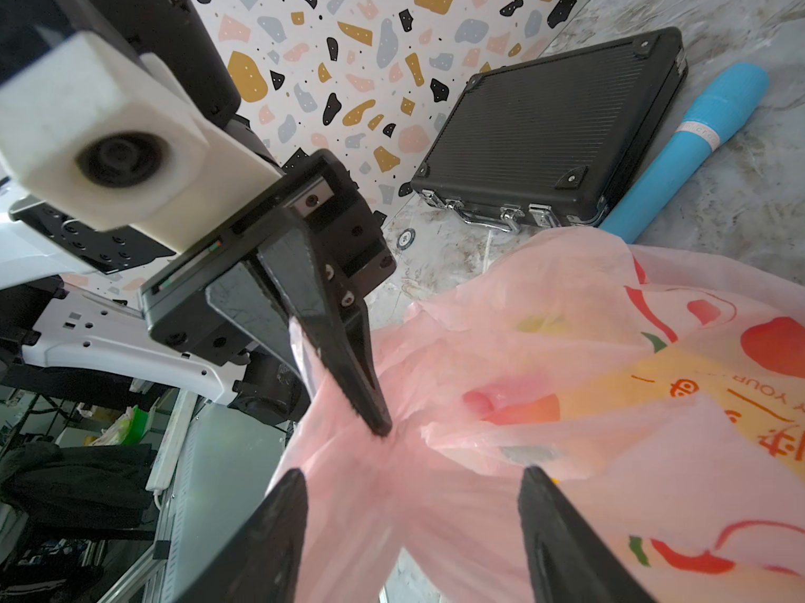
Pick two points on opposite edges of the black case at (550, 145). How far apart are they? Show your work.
Actual span ≈ 31.6 cm
Edges: (412, 179), (662, 118)
Apparent span = √((662 - 412)² + (179 - 118)²) = 257 px
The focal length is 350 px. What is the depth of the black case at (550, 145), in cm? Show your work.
Depth = focal length · actual span / apparent span = 350 · 31.6 / 257 = 43.0 cm
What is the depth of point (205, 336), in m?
0.154
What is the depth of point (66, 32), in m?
0.075
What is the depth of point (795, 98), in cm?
30.7
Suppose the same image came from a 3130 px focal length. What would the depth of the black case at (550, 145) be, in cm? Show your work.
Depth = focal length · actual span / apparent span = 3130 · 31.6 / 257 = 384.9 cm
